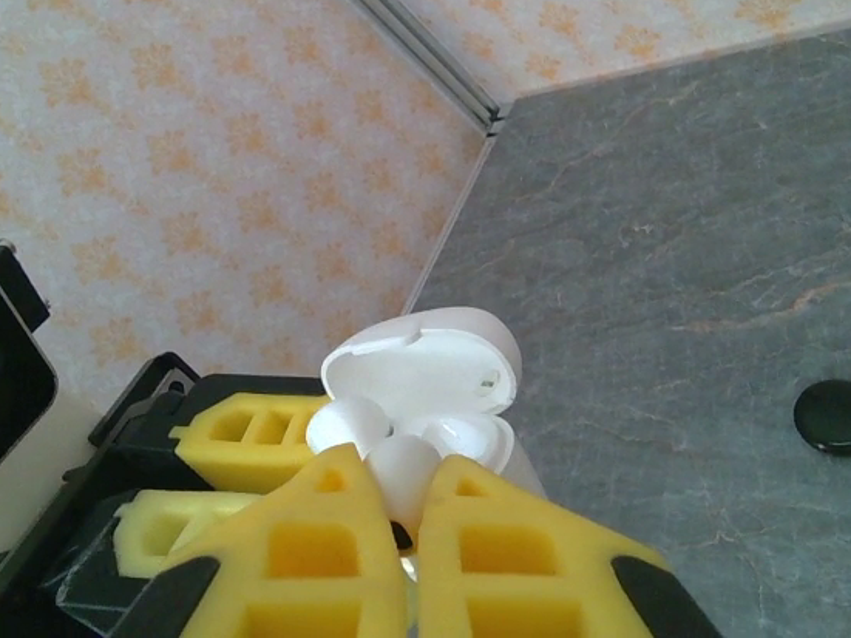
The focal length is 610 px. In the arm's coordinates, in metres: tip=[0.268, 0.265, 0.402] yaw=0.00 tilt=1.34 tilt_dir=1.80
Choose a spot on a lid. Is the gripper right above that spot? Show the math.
Lid: pixel (439, 360)
Going straight down, the gripper lands at: (414, 489)
Error right in the picture: about 0.000 m
Error up in the picture: about 0.027 m
Picture right, in the arm's axes = (cos(yaw), sin(yaw)) = (cos(0.00), sin(0.00)) = (1.000, 0.000)
Picture up, in the arm's axes = (-sin(yaw), cos(yaw)) = (0.000, 1.000)
Move = error right * picture right + error up * picture up = 0.000 * (1.000, 0.000) + 0.027 * (0.000, 1.000) = (0.000, 0.027) m
Goal = tip + move = (0.268, 0.265) + (0.000, 0.027) = (0.268, 0.292) m
Distance to move = sqrt(0.000^2 + 0.027^2) = 0.027 m
Lined up (within 0.02 m)? 0.027 >= 0.02, so no
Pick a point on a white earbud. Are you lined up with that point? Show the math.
White earbud: pixel (355, 420)
Going straight down, the gripper lands at: (414, 489)
Error right in the picture: about -0.014 m
Error up in the picture: about 0.016 m
Picture right, in the arm's axes = (cos(yaw), sin(yaw)) = (cos(0.00), sin(0.00)) = (1.000, 0.000)
Picture up, in the arm's axes = (-sin(yaw), cos(yaw)) = (0.000, 1.000)
Move = error right * picture right + error up * picture up = -0.014 * (1.000, 0.000) + 0.016 * (0.000, 1.000) = (-0.014, 0.016) m
Goal = tip + move = (0.268, 0.265) + (-0.014, 0.016) = (0.254, 0.281) m
Distance to move = sqrt((-0.014)^2 + 0.016^2) = 0.021 m
Lined up (within 0.02 m)? 0.021 >= 0.02, so no
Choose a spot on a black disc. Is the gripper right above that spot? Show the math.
Black disc: pixel (840, 417)
Going straight down, the gripper lands at: (414, 489)
Error right in the picture: about 0.030 m
Error up in the picture: about 0.160 m
Picture right, in the arm's axes = (cos(yaw), sin(yaw)) = (cos(0.00), sin(0.00)) = (1.000, 0.000)
Picture up, in the arm's axes = (-sin(yaw), cos(yaw)) = (0.000, 1.000)
Move = error right * picture right + error up * picture up = 0.030 * (1.000, 0.000) + 0.160 * (0.000, 1.000) = (0.030, 0.160) m
Goal = tip + move = (0.268, 0.265) + (0.030, 0.160) = (0.298, 0.425) m
Distance to move = sqrt(0.030^2 + 0.160^2) = 0.163 m
Lined up (within 0.02 m)? 0.163 >= 0.02, so no
